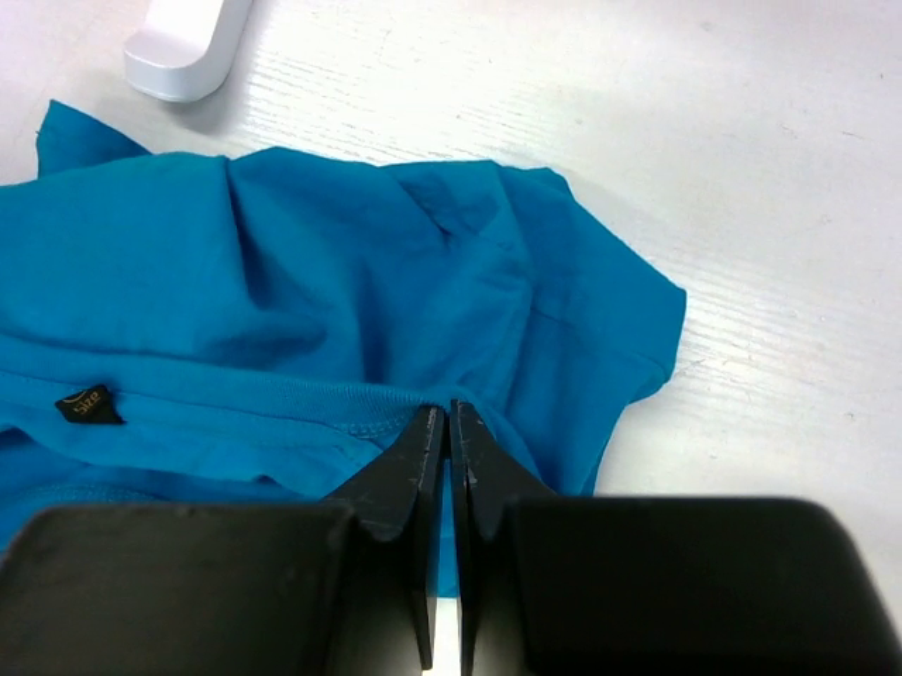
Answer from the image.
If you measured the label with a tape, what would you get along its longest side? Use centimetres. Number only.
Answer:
1.8
